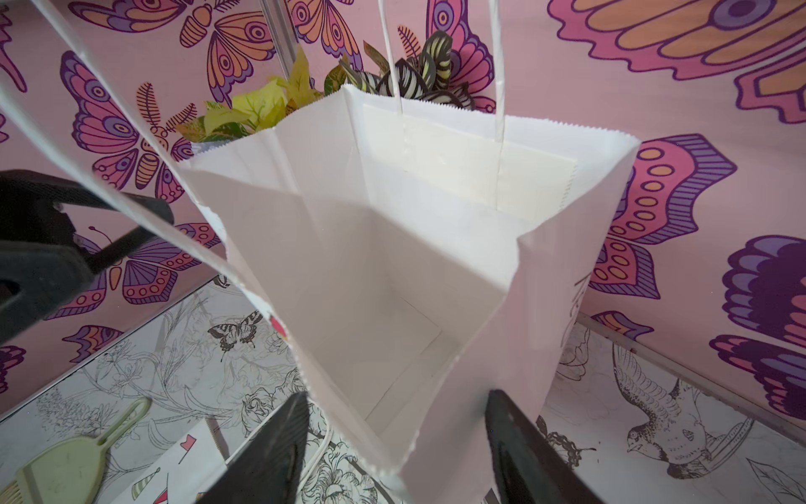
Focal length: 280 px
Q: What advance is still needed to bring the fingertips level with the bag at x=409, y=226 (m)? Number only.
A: 0.168
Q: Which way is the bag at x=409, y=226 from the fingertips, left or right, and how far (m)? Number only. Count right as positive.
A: 0.010
